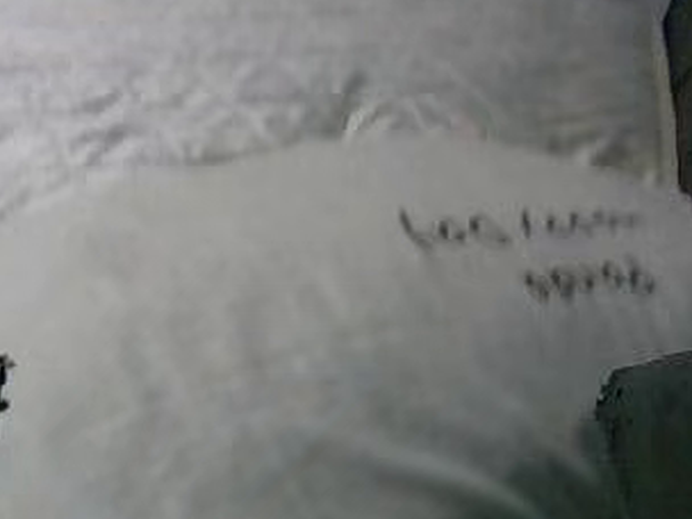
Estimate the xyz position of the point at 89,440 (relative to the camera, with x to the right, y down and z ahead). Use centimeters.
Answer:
(-8.9, 6.3, 31.2)

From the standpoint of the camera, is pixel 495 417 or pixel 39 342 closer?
pixel 39 342

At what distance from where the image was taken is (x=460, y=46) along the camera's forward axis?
1097 millimetres

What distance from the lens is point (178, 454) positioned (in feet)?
1.04

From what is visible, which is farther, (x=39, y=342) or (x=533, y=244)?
(x=533, y=244)

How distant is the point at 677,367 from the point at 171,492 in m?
0.24

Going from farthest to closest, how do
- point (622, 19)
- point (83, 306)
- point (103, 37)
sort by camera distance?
point (622, 19), point (103, 37), point (83, 306)

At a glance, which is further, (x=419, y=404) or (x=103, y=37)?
(x=103, y=37)

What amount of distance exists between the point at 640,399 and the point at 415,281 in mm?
318

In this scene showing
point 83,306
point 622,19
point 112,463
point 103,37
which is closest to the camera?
point 112,463

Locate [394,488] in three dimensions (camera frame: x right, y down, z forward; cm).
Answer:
(1.8, 8.6, 34.6)

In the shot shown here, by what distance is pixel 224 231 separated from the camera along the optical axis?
0.42 m

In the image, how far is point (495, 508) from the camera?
37.2cm

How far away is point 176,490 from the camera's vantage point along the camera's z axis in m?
0.31

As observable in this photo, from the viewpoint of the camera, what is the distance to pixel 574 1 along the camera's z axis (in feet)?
4.19

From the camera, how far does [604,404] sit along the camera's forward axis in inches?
4.44

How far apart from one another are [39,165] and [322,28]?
0.44 metres

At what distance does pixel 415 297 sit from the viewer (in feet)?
1.35

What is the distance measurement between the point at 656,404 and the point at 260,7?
1.04 m

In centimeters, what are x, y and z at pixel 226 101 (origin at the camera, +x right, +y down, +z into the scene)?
(-11.4, -14.7, 88.7)

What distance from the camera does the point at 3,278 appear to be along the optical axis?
37.4 centimetres

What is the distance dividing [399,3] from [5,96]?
53.6 cm

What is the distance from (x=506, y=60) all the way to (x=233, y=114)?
36.6 cm
